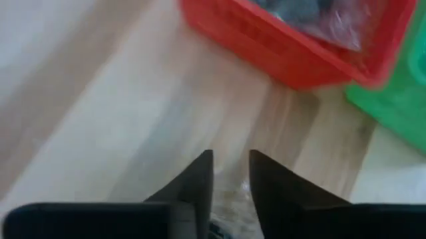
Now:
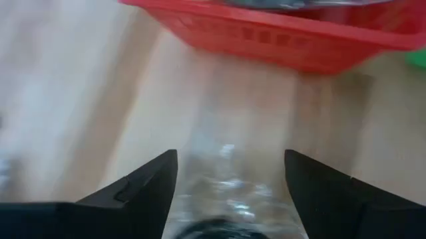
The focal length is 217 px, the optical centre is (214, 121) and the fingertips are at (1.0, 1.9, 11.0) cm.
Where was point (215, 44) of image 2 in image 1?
[213, 31]
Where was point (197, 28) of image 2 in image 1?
[209, 8]
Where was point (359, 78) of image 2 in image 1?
[312, 99]
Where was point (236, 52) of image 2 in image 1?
[227, 43]
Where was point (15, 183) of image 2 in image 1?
out of view
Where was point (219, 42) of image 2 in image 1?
[220, 29]
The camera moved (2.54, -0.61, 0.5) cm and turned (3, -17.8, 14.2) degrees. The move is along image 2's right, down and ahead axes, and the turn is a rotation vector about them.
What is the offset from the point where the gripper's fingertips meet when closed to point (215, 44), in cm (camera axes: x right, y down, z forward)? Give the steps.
In image 1: (213, 31)
Lens distortion: small
With the camera's turn undone = (213, 31) rotated by (-3, 17.8, -14.2) degrees = (260, 36)
Parallax in x = 260 - 215 = 45 px
Pixels from centre = 260 - 214 = 46 px
Depth = (focal length * move right - pixels from centre * move ahead) / parallax = (217 * 2.54 - 46 * 0.5) / 45 = (551.18 - 23) / 45 = 528.18 / 45 = 11.7 cm
Right of the camera = (x - centre x) * depth / focal length = (215 - 214) * 11.7 / 217 = 0.1 cm
Down from the camera = (y - centre y) * depth / focal length = (44 - 121) * 11.7 / 217 = -4.2 cm
From the fingertips = (right, down, depth) - fingertips = (0.1, -4.2, 11.7) - (1.0, 1.9, 11.0) = (-0.9, -6.1, 0.7) cm
Would closing now pinch that exact spot? no
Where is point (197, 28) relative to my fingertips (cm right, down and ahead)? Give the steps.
In image 1: (209, 8)
Lens distortion: small
With the camera's turn undone = (209, 8) rotated by (-3, 17.8, -14.2) degrees = (250, 16)
Parallax in x = 250 - 197 = 53 px
Pixels from centre = 250 - 214 = 36 px
Depth = (focal length * move right - pixels from centre * move ahead) / parallax = (217 * 2.54 - 36 * 0.5) / 53 = (551.18 - 18) / 53 = 533.18 / 53 = 10.1 cm
Right of the camera = (x - centre x) * depth / focal length = (197 - 214) * 10.1 / 217 = -0.8 cm
Down from the camera = (y - centre y) * depth / focal length = (28 - 121) * 10.1 / 217 = -4.3 cm
From the fingertips = (right, down, depth) - fingertips = (-0.8, -4.3, 10.1) - (1.0, 1.9, 11.0) = (-1.8, -6.2, -0.9) cm
Would closing now pinch that exact spot? no
